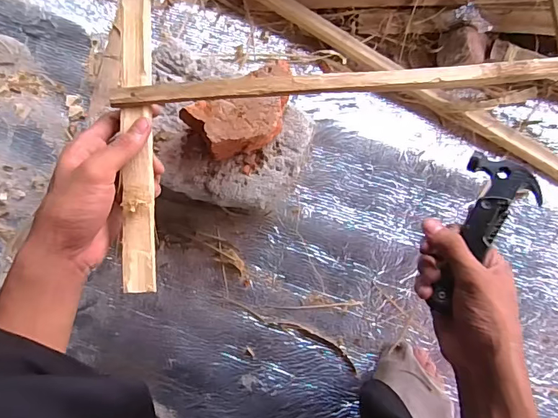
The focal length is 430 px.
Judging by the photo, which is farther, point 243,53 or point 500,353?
point 243,53

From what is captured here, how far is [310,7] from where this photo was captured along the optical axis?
566 mm

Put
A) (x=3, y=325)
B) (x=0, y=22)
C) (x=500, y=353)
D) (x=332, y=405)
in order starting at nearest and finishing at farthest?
(x=3, y=325)
(x=500, y=353)
(x=332, y=405)
(x=0, y=22)

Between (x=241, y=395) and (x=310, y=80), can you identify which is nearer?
(x=310, y=80)

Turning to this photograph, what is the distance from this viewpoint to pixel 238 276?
530 millimetres

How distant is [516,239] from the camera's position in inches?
19.83

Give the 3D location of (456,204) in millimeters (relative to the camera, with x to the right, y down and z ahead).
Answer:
(211, -6, 515)

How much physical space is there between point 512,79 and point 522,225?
0.725 ft

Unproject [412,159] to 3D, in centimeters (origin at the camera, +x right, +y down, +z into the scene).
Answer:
(16.1, -5.9, 52.1)

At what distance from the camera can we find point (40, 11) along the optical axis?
1.854 feet

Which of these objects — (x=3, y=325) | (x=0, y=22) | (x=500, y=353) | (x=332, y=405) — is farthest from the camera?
(x=0, y=22)

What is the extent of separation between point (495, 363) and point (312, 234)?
24.4 centimetres

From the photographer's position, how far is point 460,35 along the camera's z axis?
0.525m

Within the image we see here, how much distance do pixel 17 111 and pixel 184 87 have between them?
336mm

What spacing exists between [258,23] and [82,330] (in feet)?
1.496

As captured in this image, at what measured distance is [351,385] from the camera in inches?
20.18

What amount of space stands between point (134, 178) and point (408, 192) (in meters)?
0.325

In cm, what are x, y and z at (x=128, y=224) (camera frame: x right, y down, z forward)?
(-12.2, 1.3, 34.6)

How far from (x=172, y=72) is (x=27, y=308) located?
0.893ft

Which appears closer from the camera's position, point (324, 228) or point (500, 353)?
point (500, 353)

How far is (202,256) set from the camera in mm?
536

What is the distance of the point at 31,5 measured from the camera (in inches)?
22.28

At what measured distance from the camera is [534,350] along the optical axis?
495 mm
